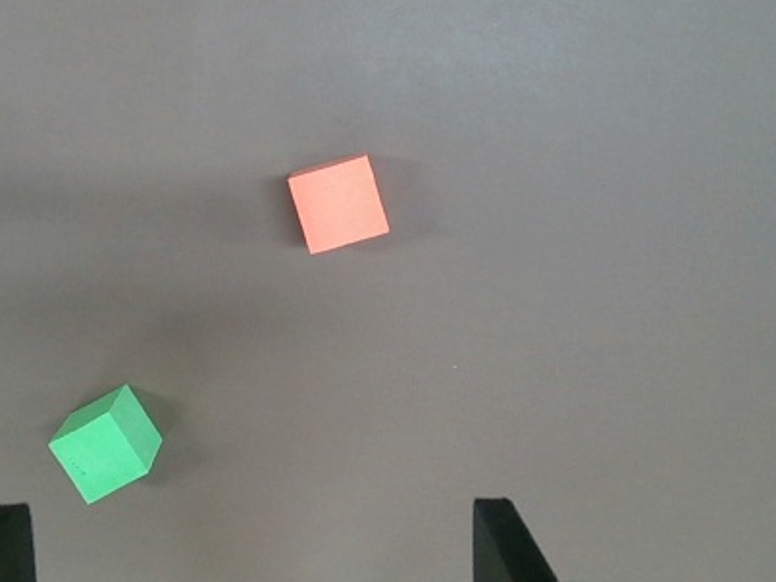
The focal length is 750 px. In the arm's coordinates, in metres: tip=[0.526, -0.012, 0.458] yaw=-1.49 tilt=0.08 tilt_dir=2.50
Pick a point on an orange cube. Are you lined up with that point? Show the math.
Orange cube: at (339, 205)
Spot straight below the gripper: (312, 225)
Offset right in the picture: about 0.020 m
Offset up in the picture: about 0.015 m
Picture right, in the arm's axes = (cos(yaw), sin(yaw)) = (cos(-1.49), sin(-1.49)) = (0.081, -0.997)
Picture up, in the arm's axes = (-sin(yaw), cos(yaw)) = (0.997, 0.081)
Move = offset right * picture right + offset up * picture up = 0.020 * (0.081, -0.997) + 0.015 * (0.997, 0.081) = (0.017, -0.019) m
New position = tip + move = (0.526, -0.012) + (0.017, -0.019) = (0.543, -0.031) m
Length of the move = sqrt(0.017^2 + (-0.019)^2) = 0.025 m
Lined up (within 0.02 m)? 0.025 >= 0.02, so no
